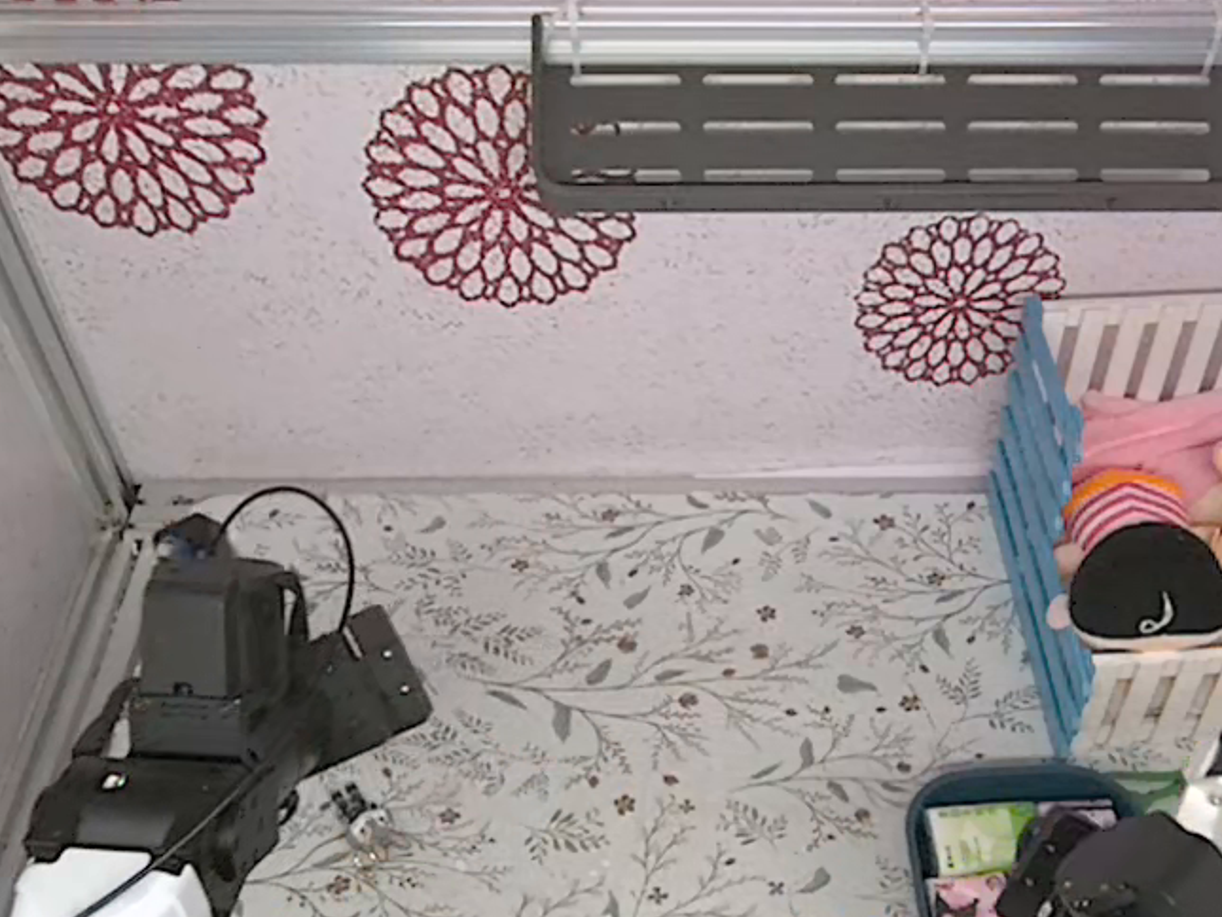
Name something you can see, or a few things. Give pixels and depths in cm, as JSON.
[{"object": "blue white toy crib", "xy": [1075, 345], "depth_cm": 109.8}, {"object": "pink plush doll", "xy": [1139, 575], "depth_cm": 103.0}]
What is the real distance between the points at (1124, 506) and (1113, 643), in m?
0.114
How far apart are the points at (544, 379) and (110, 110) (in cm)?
37.9
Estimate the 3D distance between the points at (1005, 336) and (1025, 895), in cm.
59.6
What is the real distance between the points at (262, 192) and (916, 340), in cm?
53.2
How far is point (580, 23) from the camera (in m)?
0.932
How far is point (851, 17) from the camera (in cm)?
94.1
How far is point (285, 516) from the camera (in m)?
1.228
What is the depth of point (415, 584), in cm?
117.5
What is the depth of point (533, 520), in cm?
122.4
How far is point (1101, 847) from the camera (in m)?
0.606
